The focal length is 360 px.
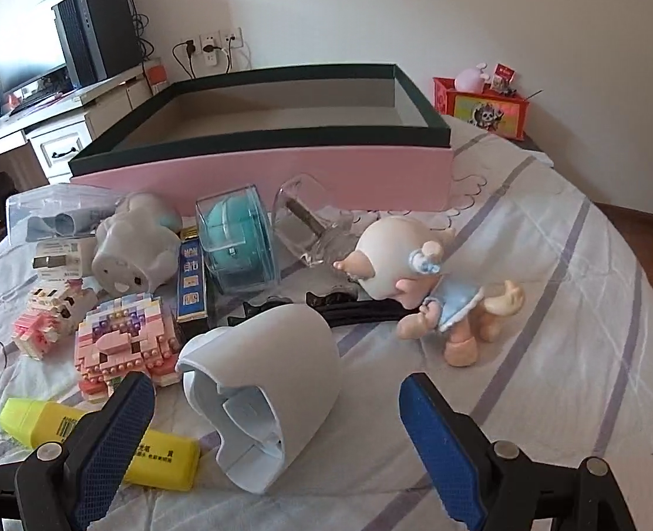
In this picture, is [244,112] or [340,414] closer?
[340,414]

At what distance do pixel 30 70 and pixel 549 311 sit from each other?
1886 mm

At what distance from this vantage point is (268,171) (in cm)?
22.4

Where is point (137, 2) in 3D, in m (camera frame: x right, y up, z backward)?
(-0.708, 1.089, -1.032)

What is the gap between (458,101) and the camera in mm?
1097

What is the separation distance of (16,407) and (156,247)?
0.110 meters

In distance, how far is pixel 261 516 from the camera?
0.326 feet

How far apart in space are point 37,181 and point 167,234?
88.78 inches

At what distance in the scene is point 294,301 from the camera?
179mm

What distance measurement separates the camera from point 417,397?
9.9cm

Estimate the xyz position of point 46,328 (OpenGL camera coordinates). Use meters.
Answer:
(-0.143, -0.031, -0.143)

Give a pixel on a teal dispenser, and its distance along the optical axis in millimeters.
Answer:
(238, 244), 162 millimeters

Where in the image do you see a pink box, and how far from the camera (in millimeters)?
(264, 168), 223 millimeters

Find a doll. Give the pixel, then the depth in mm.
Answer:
(423, 280), 145 mm

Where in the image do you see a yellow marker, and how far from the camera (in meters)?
[165,460], 0.105 meters

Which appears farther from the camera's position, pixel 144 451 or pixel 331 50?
pixel 331 50

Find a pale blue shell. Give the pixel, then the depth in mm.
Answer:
(267, 391), 96 mm

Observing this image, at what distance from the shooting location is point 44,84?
115.1 cm

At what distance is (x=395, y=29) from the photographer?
1.129 m

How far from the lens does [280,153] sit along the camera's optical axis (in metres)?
0.216

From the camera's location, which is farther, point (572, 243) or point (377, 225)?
point (572, 243)

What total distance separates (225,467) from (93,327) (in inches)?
3.51
